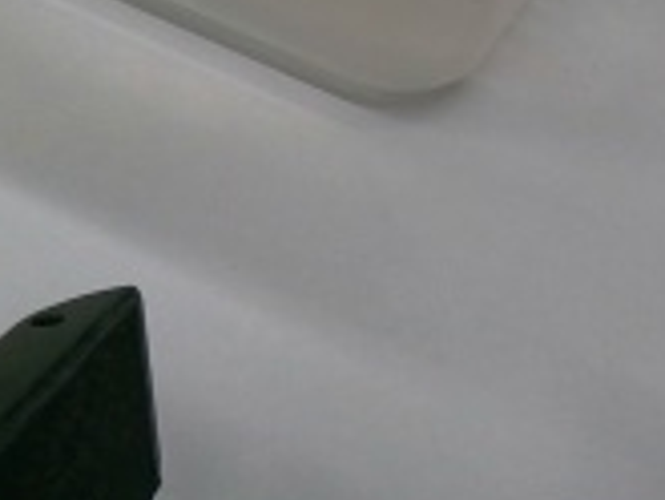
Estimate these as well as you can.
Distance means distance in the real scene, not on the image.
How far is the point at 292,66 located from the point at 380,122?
Approx. 23 mm.
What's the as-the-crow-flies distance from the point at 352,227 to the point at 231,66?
Approx. 51 mm.
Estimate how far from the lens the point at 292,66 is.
Approx. 193 mm.
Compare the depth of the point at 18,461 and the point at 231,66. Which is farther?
The point at 231,66.
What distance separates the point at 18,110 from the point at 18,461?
Approx. 123 mm.
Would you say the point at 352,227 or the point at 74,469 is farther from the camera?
The point at 352,227.
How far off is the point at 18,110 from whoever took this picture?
Approx. 179 mm.
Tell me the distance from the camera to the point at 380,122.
Approx. 189 mm.
